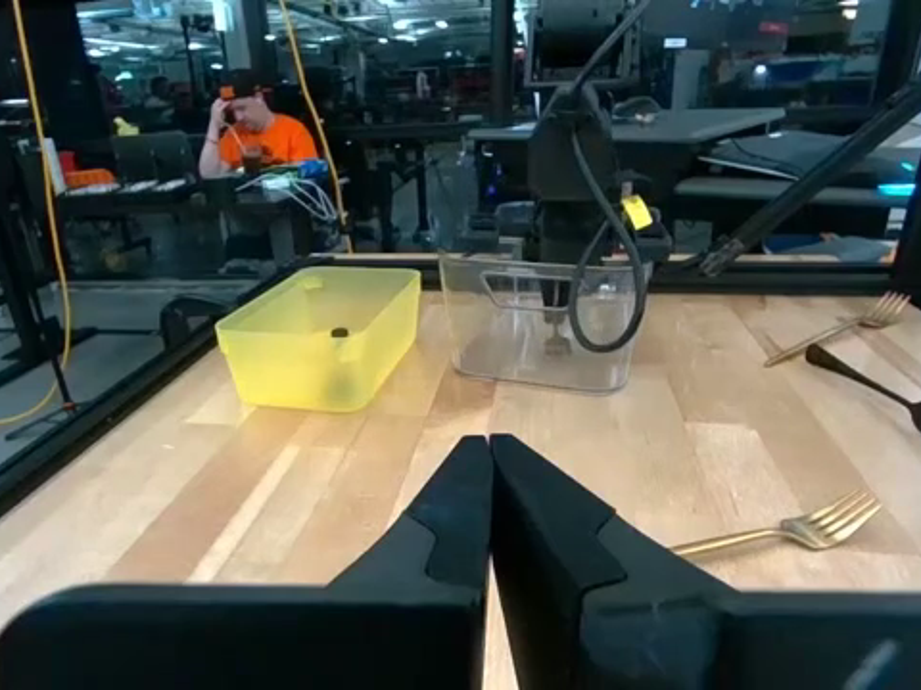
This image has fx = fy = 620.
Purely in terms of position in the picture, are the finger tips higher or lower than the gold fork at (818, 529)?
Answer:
higher
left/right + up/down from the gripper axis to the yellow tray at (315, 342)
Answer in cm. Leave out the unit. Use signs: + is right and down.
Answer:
[-9.4, 9.7]
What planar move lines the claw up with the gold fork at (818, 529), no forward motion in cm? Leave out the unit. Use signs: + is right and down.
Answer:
[20.3, 15.0]
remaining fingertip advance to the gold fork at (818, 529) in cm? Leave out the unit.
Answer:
18.7
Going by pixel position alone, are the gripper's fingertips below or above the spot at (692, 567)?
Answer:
above
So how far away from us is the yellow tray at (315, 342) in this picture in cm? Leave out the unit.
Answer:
46.7
